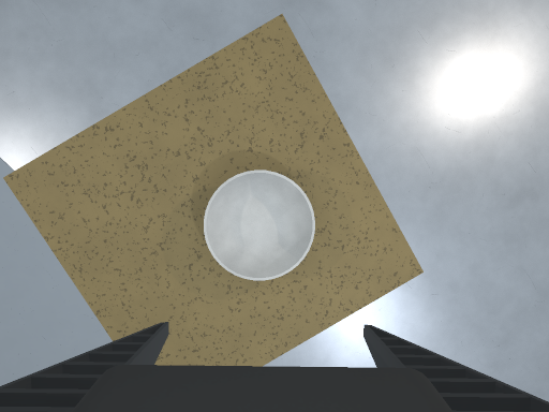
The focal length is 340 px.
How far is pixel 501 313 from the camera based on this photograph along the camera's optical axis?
0.446 metres

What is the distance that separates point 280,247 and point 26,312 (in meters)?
1.032

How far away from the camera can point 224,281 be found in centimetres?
42.5

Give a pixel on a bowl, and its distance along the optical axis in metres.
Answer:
(258, 224), 0.416 metres

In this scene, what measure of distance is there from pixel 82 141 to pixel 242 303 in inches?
10.79

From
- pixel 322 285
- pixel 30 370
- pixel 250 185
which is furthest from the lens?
pixel 30 370

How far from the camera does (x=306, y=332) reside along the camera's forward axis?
43.5cm

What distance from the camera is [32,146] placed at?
0.400 metres

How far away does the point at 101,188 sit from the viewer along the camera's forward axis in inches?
16.06

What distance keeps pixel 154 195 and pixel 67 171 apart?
0.106 meters

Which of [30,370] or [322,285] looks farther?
[30,370]

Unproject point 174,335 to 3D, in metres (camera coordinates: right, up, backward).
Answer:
(-0.126, -0.162, -0.428)

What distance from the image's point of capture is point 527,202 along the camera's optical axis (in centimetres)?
43.4

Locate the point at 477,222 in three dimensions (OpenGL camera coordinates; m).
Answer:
(0.258, -0.021, -0.434)

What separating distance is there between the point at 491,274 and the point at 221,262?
0.346m

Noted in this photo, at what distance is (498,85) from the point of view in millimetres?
420

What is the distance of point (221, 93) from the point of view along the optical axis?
0.405 m

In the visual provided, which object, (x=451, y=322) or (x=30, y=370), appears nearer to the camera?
(x=451, y=322)
